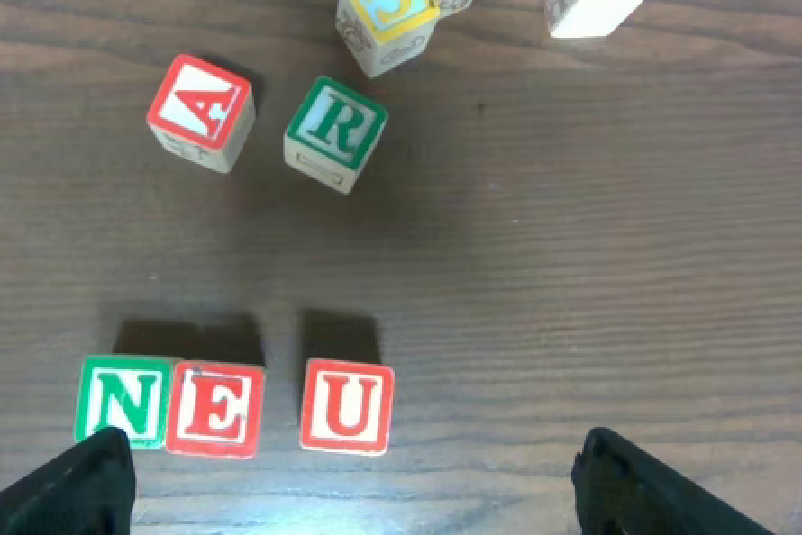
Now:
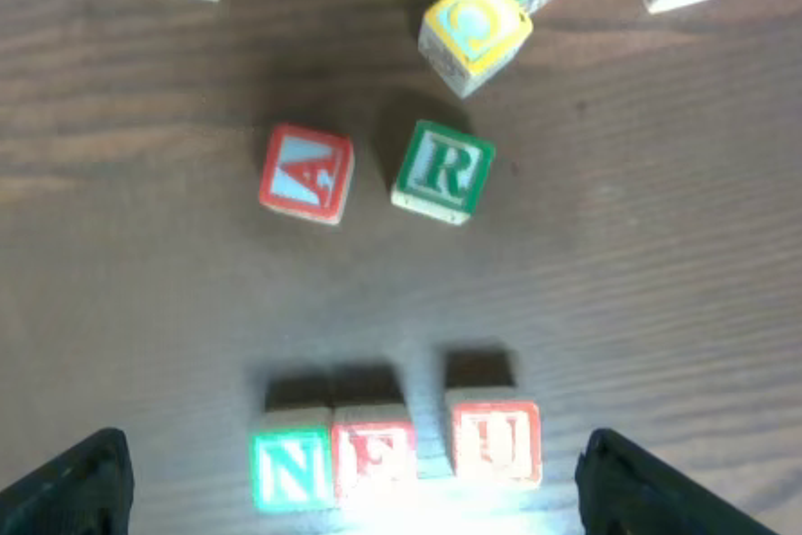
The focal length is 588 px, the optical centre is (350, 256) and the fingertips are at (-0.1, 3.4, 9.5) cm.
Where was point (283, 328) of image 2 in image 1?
[150, 267]
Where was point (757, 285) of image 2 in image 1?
[623, 300]
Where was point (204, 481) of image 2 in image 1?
[32, 420]
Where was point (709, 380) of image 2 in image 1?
[570, 386]
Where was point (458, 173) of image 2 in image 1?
[349, 130]
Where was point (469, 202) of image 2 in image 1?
[355, 159]
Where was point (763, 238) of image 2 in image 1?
[632, 257]
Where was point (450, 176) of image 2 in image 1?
[341, 131]
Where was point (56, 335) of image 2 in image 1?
out of view
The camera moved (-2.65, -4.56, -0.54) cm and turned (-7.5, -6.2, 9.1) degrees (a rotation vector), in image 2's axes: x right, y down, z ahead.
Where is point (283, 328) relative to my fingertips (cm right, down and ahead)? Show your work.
Same point in image 1: (150, 267)
Lens distortion: small
Without the rotation = (150, 267) rotated by (7.5, 6.2, -9.1) degrees = (216, 217)
Shift in y = 217 - 328 = -111 px
Pixels from centre = 217 - 256 = -39 px
Depth = (focal length * move down - pixels from centre * move ahead) / shift = (588 * (-4.56) - (-39) * (-0.54)) / (-111) = (-2681.28 - 21.06) / (-111) = -2702.34 / (-111) = 24.3 cm
Right of the camera = (x - centre x) * depth / focal length = (283 - 350) * 24.3 / 588 = -2.8 cm
Down from the camera = (y - centre y) * depth / focal length = (328 - 256) * 24.3 / 588 = 3.0 cm
Offset = (right, down, depth) - fingertips = (-2.8, 3.0, 24.3) - (-0.1, 3.4, 9.5) = (-2.7, -0.4, 14.8) cm
Would the fingertips close on that exact spot? no
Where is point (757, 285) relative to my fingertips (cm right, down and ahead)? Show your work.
Same point in image 1: (623, 300)
Lens distortion: small
Without the rotation = (623, 300) rotated by (7.5, 6.2, -9.1) degrees = (703, 172)
Shift in y = 172 - 285 = -113 px
Pixels from centre = 172 - 256 = -84 px
Depth = (focal length * move down - pixels from centre * move ahead) / shift = (588 * (-4.56) - (-84) * (-0.54)) / (-113) = (-2681.28 - 45.36) / (-113) = -2726.64 / (-113) = 24.1 cm
Right of the camera ≈ 16.9 cm
Down from the camera ≈ 1.2 cm
Offset = (right, down, depth) - fingertips = (16.9, 1.2, 24.1) - (-0.1, 3.4, 9.5) = (17.0, -2.2, 14.6) cm
Would the fingertips close on that exact spot? no
